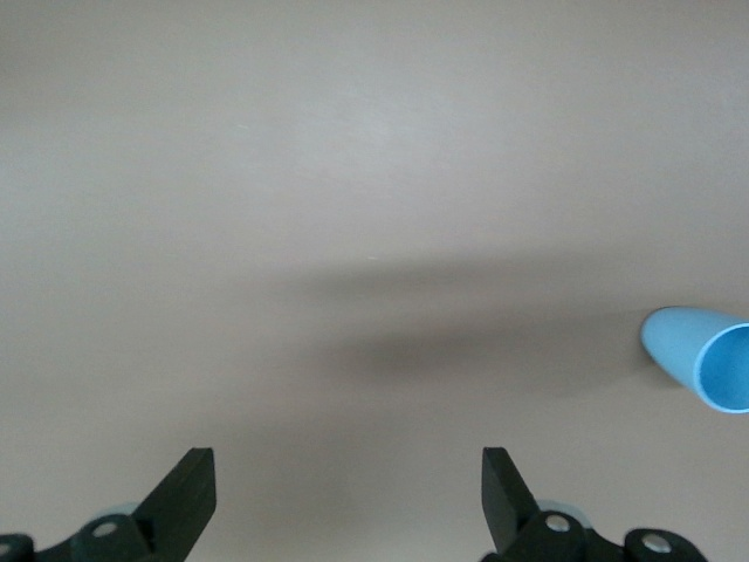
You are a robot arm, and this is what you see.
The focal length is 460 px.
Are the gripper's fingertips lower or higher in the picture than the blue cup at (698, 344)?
In the picture, the gripper's fingertips appear lower than the blue cup at (698, 344).
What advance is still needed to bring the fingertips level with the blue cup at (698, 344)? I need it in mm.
About 227 mm along the axis.
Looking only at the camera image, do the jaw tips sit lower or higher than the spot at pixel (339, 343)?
The jaw tips are lower in the camera image.
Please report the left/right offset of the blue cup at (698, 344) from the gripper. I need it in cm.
Estimate: 28.8 cm right.
